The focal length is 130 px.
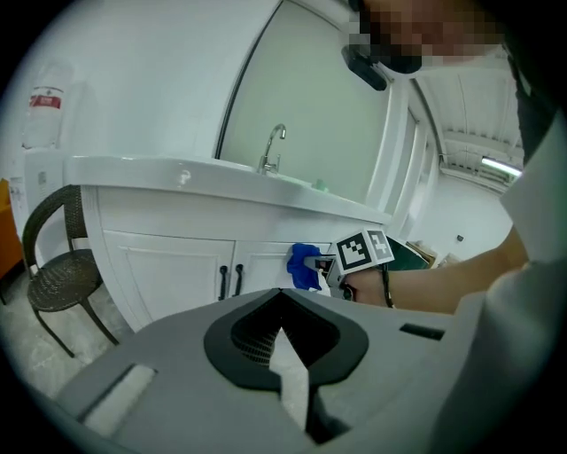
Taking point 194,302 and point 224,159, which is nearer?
point 194,302

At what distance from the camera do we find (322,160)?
3.342 feet

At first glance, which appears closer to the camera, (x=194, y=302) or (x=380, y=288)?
(x=380, y=288)

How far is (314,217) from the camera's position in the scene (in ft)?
1.127

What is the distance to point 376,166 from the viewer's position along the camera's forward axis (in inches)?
51.75

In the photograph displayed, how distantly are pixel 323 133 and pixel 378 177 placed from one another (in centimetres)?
93.3

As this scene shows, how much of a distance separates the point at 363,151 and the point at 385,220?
104.1 cm

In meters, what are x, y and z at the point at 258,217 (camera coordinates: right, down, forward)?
(-0.053, -0.015, 0.280)

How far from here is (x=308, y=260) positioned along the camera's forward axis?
32.3cm

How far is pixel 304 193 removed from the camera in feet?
0.902

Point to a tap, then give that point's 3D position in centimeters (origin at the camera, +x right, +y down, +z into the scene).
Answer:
(266, 163), at (-8.5, -31.0, 63.9)

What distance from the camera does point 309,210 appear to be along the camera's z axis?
32.7 cm

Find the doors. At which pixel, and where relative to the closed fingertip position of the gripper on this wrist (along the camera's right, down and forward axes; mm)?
(168, 275), offset (-271, 64, 132)

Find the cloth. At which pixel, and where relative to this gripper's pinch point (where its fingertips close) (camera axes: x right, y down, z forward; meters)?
(305, 265), offset (0.051, 0.055, 0.232)

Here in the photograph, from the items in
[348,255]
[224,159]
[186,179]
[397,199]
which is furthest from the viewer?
[397,199]

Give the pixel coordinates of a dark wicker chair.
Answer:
(55, 265)

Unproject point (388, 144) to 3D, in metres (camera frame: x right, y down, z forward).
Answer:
(1.255, -0.961, 1.202)

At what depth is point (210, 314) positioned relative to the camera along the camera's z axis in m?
0.065

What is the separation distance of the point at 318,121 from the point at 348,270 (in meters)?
1.120

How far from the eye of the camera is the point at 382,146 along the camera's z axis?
4.113 feet

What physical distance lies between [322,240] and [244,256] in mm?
232
